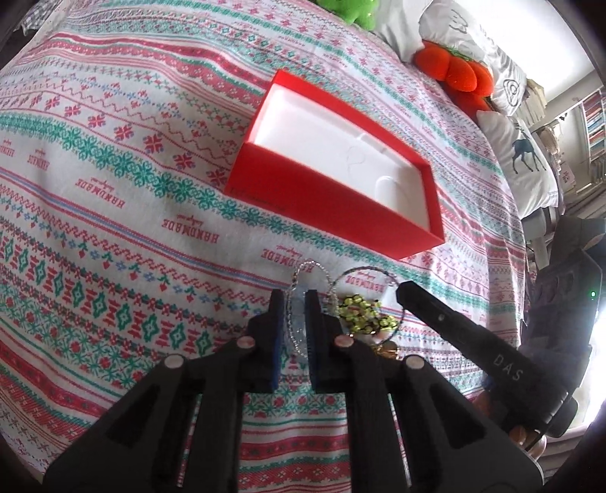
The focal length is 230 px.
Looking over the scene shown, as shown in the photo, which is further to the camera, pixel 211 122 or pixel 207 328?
pixel 211 122

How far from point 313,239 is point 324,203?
0.035 metres

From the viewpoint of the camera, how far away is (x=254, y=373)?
65 millimetres

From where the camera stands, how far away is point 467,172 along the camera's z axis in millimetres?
369

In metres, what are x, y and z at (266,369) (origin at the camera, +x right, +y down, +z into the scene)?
(-0.008, 0.042, 0.067)

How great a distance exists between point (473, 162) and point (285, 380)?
0.522m

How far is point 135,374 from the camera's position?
3.71 inches

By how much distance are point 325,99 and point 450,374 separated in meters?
0.361

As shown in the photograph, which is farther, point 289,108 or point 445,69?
point 445,69

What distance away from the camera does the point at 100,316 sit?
0.319 ft

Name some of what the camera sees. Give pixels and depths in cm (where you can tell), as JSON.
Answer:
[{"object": "clear beaded bracelet", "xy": [299, 281]}, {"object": "bedspread", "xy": [114, 182], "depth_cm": 11.9}]

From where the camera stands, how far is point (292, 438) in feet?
0.385

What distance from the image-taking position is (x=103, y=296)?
0.102 metres

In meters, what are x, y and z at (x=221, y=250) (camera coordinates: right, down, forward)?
(-0.047, 0.006, 0.148)

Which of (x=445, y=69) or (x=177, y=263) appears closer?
(x=177, y=263)

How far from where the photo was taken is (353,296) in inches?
7.07

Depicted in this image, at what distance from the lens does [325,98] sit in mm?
169

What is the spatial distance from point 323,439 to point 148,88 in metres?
0.308
